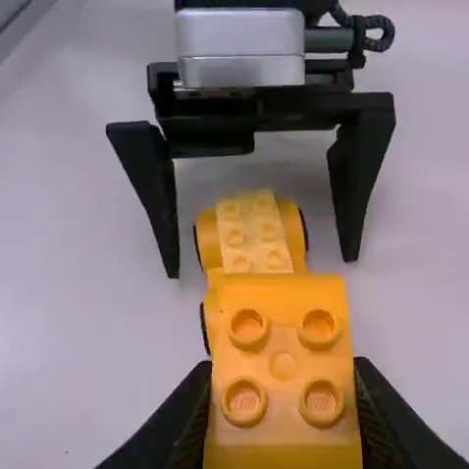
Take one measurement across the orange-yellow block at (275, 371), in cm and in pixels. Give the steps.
Physical size: about 3.0 cm
Edge pixels: (213, 371), (352, 371)
Apparent size = 352 - 213 = 139 px
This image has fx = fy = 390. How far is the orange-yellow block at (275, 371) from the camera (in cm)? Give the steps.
Distance from the camera = focal length * physical size / apparent size = 390 * 3.0 / 139 = 8.4 cm
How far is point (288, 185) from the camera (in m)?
0.257
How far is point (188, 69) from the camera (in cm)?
12.5
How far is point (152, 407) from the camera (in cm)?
18.2
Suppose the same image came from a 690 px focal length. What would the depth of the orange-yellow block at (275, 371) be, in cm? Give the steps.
Distance from the camera = focal length * physical size / apparent size = 690 * 3.0 / 139 = 14.9 cm
